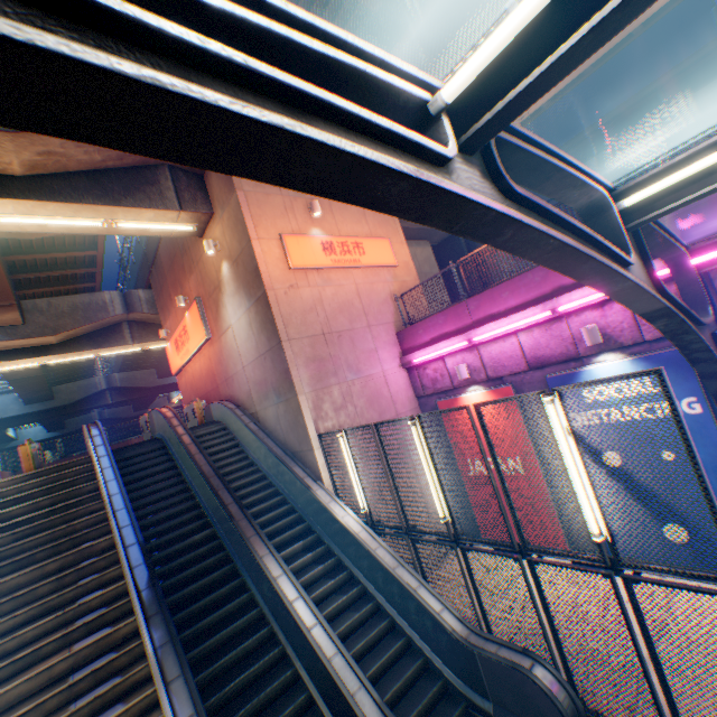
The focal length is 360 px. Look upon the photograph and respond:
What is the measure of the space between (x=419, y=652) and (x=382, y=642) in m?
0.70

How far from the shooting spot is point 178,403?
64.8 meters

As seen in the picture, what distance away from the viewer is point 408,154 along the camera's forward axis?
71.1 inches

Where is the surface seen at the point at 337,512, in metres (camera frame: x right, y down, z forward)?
(-0.48, 3.60, 8.38)

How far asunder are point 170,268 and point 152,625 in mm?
14582

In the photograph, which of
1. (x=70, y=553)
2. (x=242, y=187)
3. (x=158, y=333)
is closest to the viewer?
(x=70, y=553)

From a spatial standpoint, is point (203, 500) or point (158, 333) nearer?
point (203, 500)

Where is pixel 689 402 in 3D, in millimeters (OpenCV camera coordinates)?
(6194, 828, 6707)

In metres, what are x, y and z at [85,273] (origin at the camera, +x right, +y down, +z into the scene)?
(-14.21, -4.41, 18.67)

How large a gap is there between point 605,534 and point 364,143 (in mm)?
5318

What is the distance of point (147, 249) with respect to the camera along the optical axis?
1938 centimetres

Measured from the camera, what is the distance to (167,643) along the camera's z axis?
548 centimetres

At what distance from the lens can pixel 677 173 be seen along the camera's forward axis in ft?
10.9

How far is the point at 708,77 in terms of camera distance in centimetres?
2031

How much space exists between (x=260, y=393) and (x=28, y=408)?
117 ft

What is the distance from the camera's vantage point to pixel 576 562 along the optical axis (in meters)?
5.02

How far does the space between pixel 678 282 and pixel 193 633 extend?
10402 millimetres

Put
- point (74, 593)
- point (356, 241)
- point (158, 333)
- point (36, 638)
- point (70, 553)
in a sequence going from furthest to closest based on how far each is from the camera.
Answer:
point (158, 333) > point (356, 241) > point (70, 553) > point (74, 593) > point (36, 638)

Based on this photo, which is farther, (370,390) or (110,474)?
(370,390)

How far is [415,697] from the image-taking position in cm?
606

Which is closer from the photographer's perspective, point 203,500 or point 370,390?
point 203,500

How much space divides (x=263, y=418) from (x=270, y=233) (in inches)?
224

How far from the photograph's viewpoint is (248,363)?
1168 cm
